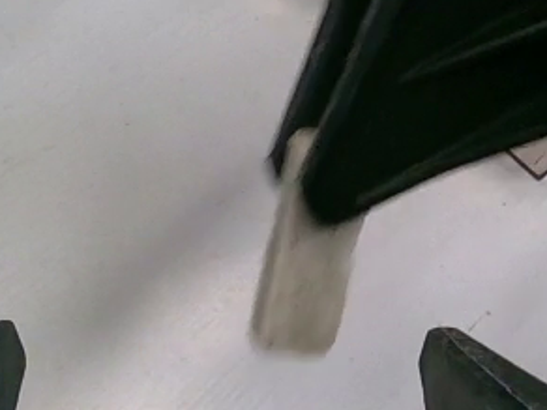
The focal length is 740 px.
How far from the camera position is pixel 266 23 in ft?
1.522

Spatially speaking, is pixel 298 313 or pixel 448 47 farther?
pixel 298 313

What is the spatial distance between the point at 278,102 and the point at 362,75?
11.06 inches

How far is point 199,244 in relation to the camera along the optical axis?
1.244ft

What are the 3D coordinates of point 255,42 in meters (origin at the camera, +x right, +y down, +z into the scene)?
(-0.011, -0.098, 0.455)

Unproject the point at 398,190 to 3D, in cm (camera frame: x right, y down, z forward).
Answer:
(2.8, -0.3, 17.1)

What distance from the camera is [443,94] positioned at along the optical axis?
164mm

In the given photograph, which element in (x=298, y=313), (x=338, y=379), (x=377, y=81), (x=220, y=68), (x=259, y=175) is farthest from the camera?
(x=220, y=68)

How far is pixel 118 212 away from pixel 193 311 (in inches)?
2.58

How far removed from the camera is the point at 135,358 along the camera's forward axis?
34.2cm

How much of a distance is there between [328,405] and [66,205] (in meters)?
0.165

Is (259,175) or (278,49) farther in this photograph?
(278,49)

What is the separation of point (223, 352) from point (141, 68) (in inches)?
6.83

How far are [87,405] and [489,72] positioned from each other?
0.241 m

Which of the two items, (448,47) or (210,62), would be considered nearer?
(448,47)

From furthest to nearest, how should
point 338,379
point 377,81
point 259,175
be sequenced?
point 259,175 > point 338,379 > point 377,81

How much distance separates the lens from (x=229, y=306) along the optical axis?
0.367 metres

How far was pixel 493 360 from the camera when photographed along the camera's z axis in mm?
120

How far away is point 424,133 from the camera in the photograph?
167mm

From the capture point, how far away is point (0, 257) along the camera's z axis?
0.350 metres

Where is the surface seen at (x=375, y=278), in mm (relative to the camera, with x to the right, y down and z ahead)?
(54, 39, 394)

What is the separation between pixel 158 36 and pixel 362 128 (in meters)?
0.302

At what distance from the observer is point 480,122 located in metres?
0.169
